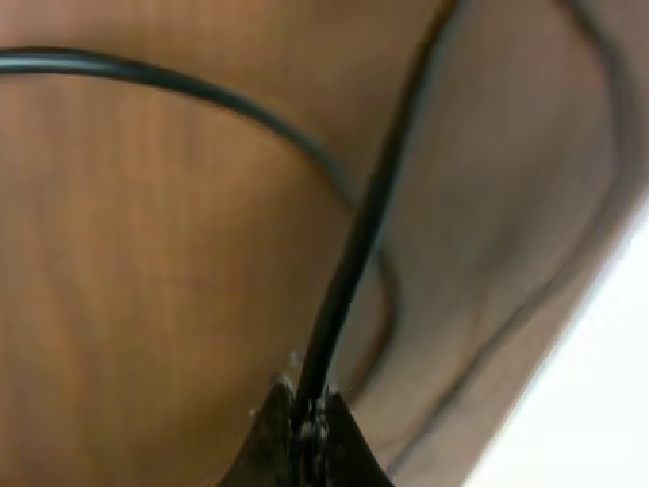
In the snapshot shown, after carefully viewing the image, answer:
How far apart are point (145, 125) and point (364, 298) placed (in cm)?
13.8

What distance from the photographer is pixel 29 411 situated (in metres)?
0.17

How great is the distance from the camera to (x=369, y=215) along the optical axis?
0.606 feet

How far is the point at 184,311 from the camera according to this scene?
0.17 meters

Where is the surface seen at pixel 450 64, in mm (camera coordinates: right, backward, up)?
(43, -155, 62)

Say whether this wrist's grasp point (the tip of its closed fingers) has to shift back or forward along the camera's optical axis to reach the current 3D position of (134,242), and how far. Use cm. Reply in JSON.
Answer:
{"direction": "forward", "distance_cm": 4.6}

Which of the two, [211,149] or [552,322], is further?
[552,322]

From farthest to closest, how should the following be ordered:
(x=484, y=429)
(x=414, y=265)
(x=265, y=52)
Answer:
1. (x=484, y=429)
2. (x=414, y=265)
3. (x=265, y=52)

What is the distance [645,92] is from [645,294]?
12.0 cm

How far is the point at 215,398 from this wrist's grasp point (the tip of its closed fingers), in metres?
0.14

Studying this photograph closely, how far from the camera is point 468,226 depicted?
222 mm

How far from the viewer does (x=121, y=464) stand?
218 mm

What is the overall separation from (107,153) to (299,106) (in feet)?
0.20

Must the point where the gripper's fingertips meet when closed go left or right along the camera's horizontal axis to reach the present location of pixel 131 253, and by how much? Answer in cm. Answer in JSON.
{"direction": "left", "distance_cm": 5.5}

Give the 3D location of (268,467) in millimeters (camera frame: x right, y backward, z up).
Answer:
(-8, -60, -31)

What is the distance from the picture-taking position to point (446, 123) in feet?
0.56

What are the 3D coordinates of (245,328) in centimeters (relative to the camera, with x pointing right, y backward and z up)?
(-3.5, -19.3, -3.8)

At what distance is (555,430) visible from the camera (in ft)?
1.13

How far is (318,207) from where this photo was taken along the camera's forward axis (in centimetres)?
16.8

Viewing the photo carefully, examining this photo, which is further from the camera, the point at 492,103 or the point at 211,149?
the point at 492,103

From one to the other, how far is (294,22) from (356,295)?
0.13m

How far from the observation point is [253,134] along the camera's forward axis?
0.447 feet

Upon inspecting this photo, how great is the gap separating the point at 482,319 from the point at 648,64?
163 millimetres

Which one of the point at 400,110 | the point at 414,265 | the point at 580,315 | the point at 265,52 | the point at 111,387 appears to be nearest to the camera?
the point at 265,52

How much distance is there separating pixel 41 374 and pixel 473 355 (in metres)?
0.28

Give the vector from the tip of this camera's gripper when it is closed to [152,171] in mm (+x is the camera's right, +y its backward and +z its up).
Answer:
(-42, -33, 56)
